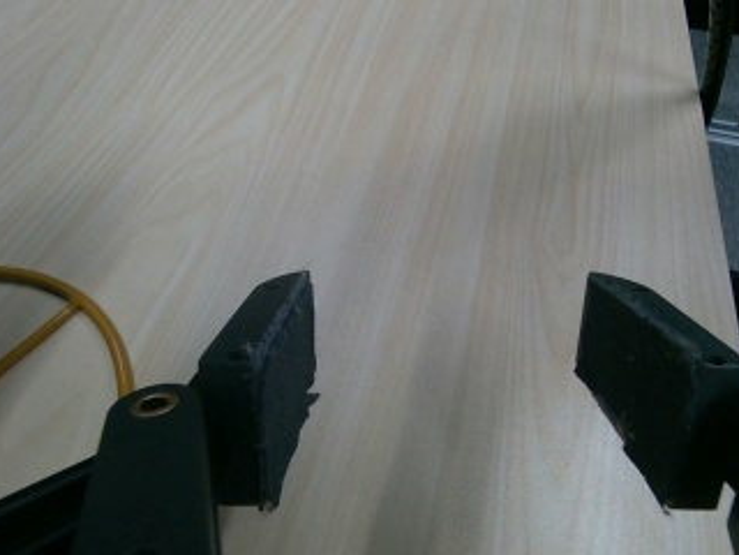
Question: Which is nearer to us in this shot, the point at [687, 306] or the point at [680, 380]? Tell me briefly.
Answer: Should be the point at [680, 380].

Question: Nearer to camera: the point at [608, 530], or the point at [21, 63]? Tell me briefly.
Answer: Should be the point at [608, 530].

Question: Give me the range from the camera to the point at [474, 313]. [m] Tell me briefly.
Answer: Close to 0.199 m.

Question: What depth would a depth sensor at the camera report for the point at [733, 331] in m? Tell me briefly.
Answer: About 0.189 m.

Question: Depth of the point at [518, 61] from the viewer in m? Tell me briefly.
Answer: Maybe 0.295 m.

